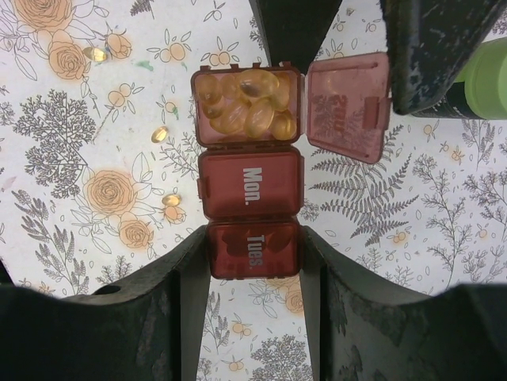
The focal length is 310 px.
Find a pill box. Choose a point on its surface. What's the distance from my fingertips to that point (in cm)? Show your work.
Where the fingertips would meet: pixel (252, 234), depth ≈ 14.9 cm
Pill box: pixel (259, 249), depth ≈ 12.6 cm
Ahead = object depth − fingertip depth = 12.6 − 14.9 = -2.3 cm
Right of the fingertips ≈ 0.3 cm
Down from the fingertips ≈ 0.3 cm
Straight-line distance = √(ahead² + right² + down²) = √((-2.3)² + 0.3² + 0.3²) = 2.3 cm
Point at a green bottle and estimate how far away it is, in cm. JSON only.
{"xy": [476, 95], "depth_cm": 18.9}
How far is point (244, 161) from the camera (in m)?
0.113
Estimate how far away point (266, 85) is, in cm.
10.4
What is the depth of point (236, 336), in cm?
31.6
